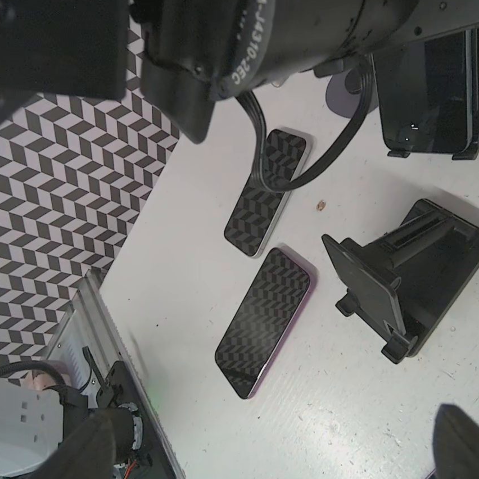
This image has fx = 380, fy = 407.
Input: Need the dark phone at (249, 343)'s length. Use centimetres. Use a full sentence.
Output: The maximum extent of the dark phone at (249, 343) is roughly 14.3 cm.
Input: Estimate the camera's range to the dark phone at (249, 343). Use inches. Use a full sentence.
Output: The dark phone at (249, 343) is at a depth of 16.1 in.
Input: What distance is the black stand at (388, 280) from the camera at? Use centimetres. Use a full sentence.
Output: The distance from the camera to the black stand at (388, 280) is 24.6 cm.
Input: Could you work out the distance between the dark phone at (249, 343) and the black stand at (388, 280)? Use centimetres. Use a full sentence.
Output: The Euclidean distance from the dark phone at (249, 343) to the black stand at (388, 280) measures 20.8 cm.
